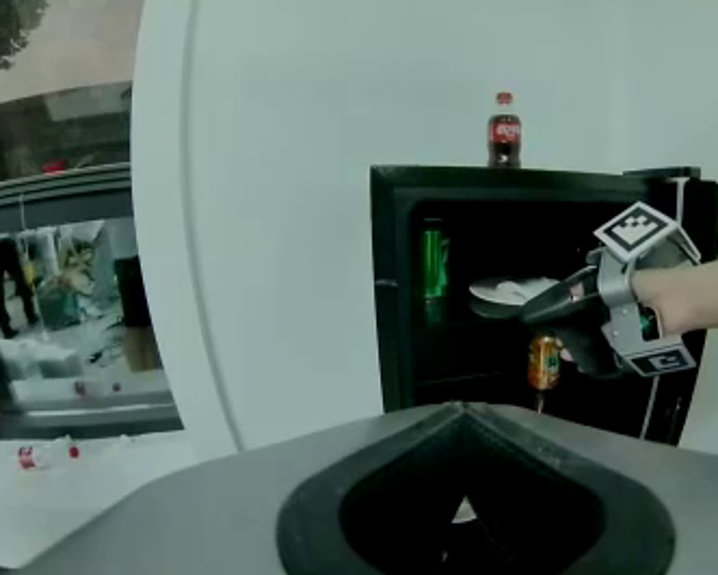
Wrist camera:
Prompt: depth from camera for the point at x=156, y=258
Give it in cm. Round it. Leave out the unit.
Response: 57

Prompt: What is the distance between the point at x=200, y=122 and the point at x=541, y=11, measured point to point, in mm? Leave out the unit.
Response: 774

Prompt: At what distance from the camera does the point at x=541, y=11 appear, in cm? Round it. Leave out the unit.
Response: 52

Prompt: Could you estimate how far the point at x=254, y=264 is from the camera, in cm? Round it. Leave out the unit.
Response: 62

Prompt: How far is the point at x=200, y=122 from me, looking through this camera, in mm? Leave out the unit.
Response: 537

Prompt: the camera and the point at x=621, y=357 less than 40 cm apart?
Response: yes

